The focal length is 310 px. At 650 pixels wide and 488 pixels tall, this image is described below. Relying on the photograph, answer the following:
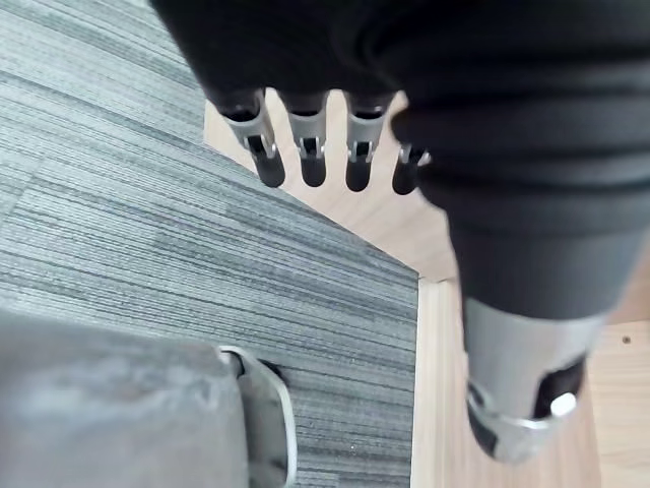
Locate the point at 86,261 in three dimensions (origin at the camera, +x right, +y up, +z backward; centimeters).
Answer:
(-28.7, -1.1, -35.9)

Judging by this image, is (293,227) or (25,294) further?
(293,227)

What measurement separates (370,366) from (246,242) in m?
0.265

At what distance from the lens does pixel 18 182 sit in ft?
1.162

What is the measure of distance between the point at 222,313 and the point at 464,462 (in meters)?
0.381

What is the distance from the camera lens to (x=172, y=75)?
48.0cm

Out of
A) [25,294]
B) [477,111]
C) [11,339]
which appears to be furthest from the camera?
[25,294]

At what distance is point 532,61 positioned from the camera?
0.117 feet

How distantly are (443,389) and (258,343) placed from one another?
27.5cm

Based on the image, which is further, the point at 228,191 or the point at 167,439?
the point at 228,191

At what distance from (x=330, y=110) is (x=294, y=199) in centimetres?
22.7

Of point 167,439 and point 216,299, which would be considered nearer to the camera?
point 167,439

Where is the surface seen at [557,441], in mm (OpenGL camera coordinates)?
(331, -279, -448)

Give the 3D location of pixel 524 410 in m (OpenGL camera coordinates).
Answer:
(0.039, -0.032, -0.063)

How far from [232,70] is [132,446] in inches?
7.38

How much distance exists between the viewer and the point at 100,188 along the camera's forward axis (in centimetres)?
38.9

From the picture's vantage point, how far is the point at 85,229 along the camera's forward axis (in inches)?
14.52

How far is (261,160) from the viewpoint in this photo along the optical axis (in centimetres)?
13.7

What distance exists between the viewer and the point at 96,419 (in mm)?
155

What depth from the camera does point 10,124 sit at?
1.207ft

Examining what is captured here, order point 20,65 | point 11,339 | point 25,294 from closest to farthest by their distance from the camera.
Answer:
point 11,339
point 25,294
point 20,65

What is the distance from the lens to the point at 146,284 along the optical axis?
0.378 metres
